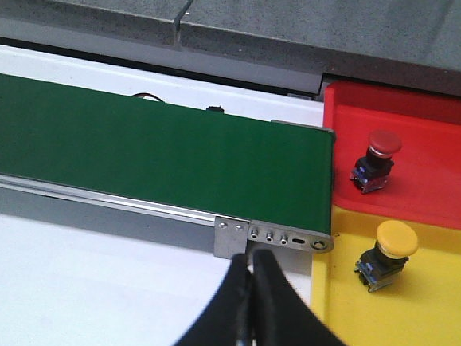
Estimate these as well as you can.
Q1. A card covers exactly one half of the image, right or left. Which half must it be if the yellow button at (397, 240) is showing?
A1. left

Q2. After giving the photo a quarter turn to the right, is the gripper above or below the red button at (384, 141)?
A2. above

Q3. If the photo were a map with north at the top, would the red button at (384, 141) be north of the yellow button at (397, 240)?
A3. yes

